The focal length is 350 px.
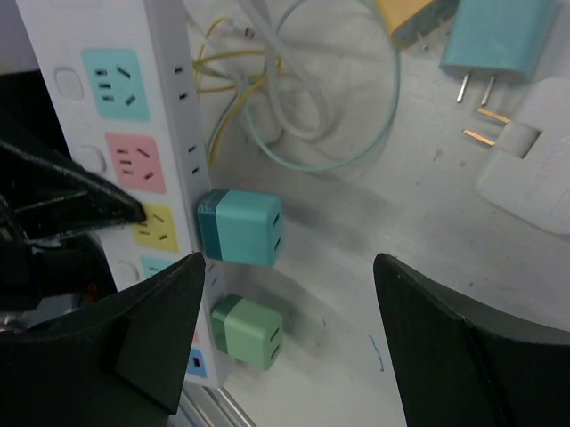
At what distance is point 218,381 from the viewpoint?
256 millimetres

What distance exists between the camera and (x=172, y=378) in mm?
109

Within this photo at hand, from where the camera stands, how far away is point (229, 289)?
0.325 meters

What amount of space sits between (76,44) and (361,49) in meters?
0.169

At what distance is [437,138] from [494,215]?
0.055 meters

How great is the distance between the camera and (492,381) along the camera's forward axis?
6.2 centimetres

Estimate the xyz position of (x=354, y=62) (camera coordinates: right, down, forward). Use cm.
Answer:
(4.2, -10.7, 23.9)

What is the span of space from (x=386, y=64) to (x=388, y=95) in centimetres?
2.0

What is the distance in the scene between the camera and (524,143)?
166 millimetres

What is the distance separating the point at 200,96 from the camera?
0.346 m

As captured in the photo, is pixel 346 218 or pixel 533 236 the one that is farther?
pixel 346 218

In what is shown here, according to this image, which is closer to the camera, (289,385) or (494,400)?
(494,400)

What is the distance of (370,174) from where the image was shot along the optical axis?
233 mm

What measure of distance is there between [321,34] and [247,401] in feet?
1.023

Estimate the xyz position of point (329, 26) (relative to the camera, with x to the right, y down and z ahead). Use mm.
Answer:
(27, -139, 250)

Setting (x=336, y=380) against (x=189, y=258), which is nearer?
(x=189, y=258)

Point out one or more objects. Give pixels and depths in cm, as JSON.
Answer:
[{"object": "teal plug", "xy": [240, 228], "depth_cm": 19.3}]

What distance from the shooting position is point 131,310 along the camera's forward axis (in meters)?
0.085
